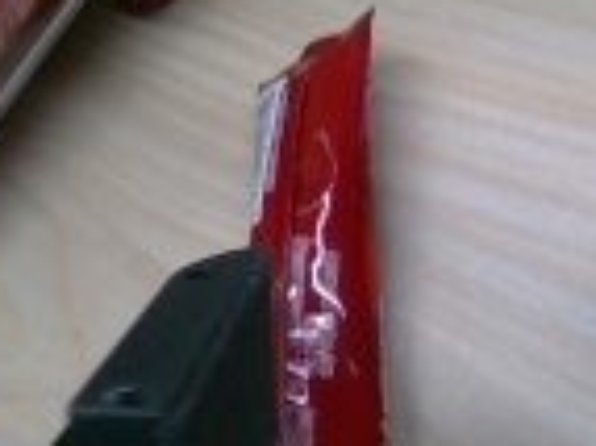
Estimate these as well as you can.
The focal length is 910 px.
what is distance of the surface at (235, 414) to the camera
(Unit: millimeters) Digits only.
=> 81
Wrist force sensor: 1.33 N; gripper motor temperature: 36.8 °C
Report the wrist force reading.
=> 1.33 N
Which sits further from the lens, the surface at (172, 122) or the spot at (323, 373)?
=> surface at (172, 122)
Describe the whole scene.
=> A shiny red packet with pale printing stands out against a light wooden surface. A dark gripper finger reaches in from the lower left beside it, and part of another object shows in the top left corner. The picture is rather blurry.
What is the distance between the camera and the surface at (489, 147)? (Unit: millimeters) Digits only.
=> 159
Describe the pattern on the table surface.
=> Pale wood grain
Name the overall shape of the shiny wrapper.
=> Long and narrow, with a pointed top corner
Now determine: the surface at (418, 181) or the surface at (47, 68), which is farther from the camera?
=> surface at (47, 68)
